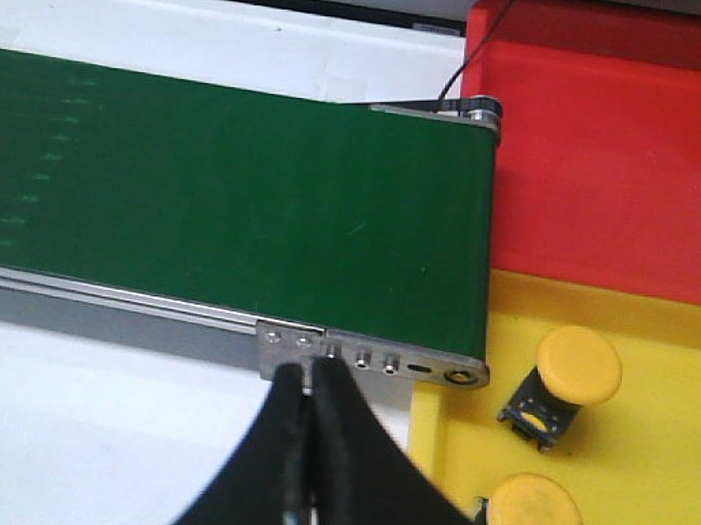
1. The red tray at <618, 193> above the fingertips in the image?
Yes.
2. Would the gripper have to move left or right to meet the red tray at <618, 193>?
Right.
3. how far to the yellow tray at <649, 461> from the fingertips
12.4 in.
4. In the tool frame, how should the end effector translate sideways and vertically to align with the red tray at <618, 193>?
Right: 8.2 in and down: 2.6 in.
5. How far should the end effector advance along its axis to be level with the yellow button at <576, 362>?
6.7 in.
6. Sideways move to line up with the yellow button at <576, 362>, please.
Right: 4.7 in.
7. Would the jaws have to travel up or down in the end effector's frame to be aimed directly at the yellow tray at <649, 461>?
Down.
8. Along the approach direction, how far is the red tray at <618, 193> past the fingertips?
13.6 in.
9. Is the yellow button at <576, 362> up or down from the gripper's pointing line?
Down.
